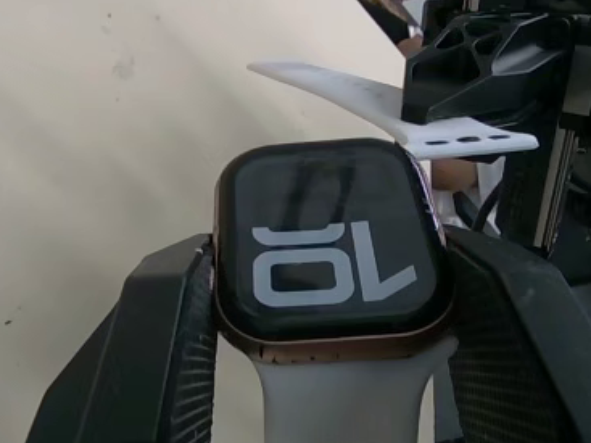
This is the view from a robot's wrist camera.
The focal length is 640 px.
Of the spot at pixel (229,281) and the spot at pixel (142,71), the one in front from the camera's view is the spot at pixel (229,281).
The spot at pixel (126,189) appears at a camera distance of 8.3 inches.
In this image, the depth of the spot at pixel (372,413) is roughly 3.6 inches.
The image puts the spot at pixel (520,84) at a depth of 5.7 inches.
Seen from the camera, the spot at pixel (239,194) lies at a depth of 4.0 inches.
